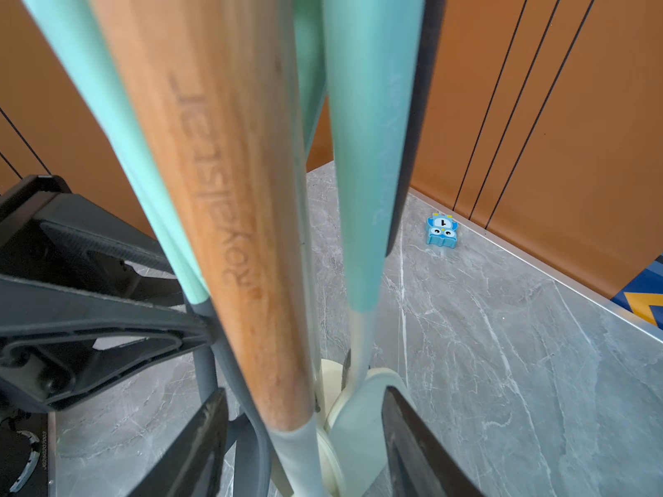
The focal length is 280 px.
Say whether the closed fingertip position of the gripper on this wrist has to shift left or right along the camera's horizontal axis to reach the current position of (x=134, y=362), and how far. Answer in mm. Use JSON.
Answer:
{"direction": "left", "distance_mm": 76}

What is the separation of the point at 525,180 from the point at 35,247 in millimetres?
618

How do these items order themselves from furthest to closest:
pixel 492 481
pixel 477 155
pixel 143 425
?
pixel 477 155, pixel 143 425, pixel 492 481

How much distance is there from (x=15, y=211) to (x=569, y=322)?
1.930 feet

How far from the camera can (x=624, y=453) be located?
333 mm

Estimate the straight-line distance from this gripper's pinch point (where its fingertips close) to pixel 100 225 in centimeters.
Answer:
11.3

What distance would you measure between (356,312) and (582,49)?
19.75 inches

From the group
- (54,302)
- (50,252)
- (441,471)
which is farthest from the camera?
(50,252)

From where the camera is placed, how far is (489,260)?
1.691ft

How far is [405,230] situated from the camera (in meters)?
0.565

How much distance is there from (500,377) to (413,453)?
0.381 metres

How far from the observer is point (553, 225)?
1.662 feet

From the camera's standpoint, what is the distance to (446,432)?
341 mm

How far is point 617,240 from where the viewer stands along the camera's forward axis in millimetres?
448

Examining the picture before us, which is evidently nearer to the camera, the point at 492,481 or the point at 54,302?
the point at 54,302

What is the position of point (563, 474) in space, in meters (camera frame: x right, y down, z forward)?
(0.238, 0.219, 0.319)

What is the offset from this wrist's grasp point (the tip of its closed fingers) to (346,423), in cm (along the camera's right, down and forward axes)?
(1.8, 6.7, 10.7)

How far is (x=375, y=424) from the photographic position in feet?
0.728

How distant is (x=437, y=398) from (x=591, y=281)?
13.49 inches

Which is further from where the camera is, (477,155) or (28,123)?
(477,155)

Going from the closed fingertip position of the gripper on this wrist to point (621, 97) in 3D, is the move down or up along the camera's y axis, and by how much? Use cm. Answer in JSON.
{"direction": "up", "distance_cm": 22.4}

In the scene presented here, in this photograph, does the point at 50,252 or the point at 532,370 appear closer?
the point at 50,252

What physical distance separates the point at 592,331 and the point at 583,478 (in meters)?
0.188

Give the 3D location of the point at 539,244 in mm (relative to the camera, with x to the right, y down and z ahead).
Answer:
(368, -7, 538)

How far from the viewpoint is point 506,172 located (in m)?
0.530

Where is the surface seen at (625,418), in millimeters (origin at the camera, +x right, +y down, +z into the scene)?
(332, 181, 355)

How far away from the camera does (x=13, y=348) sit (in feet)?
0.285
